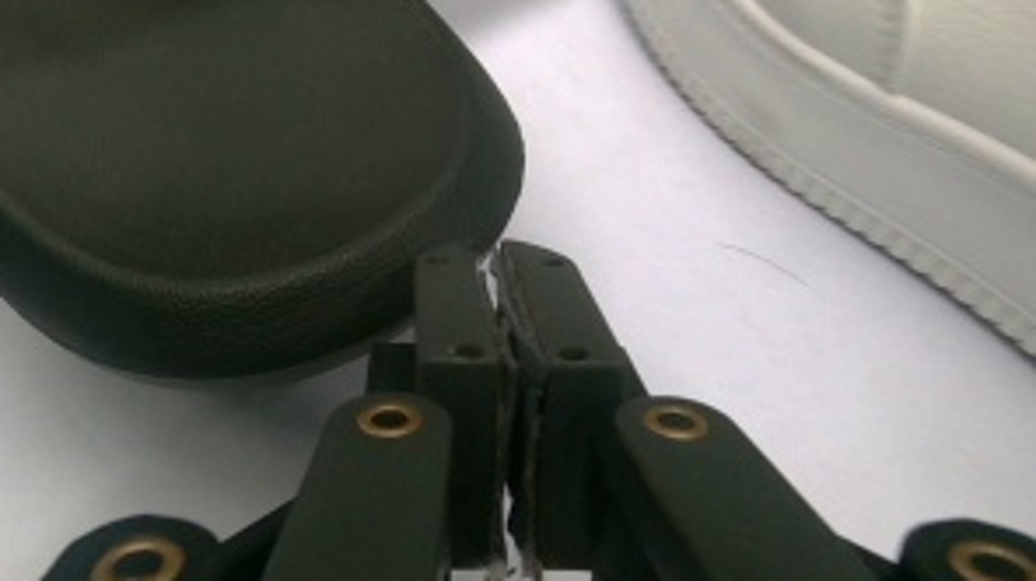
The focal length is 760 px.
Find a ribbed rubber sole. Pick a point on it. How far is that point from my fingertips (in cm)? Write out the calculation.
Where the fingertips would meet: at (506, 369), depth ≈ 11.2 cm
Ribbed rubber sole: at (939, 183), depth ≈ 14.6 cm
Ahead = object depth − fingertip depth = 14.6 − 11.2 = 3.4 cm
Right of the fingertips ≈ 8.7 cm
Down from the fingertips ≈ -3.4 cm
Total distance = √(ahead² + right² + down²) = √(3.4² + 8.7² + (-3.4)²) = 9.9 cm
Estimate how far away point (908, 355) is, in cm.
15.2
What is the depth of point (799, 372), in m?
0.148
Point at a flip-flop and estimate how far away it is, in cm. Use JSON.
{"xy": [197, 124], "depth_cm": 12.7}
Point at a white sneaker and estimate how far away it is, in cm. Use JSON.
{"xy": [925, 54], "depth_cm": 13.9}
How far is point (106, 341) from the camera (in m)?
0.096
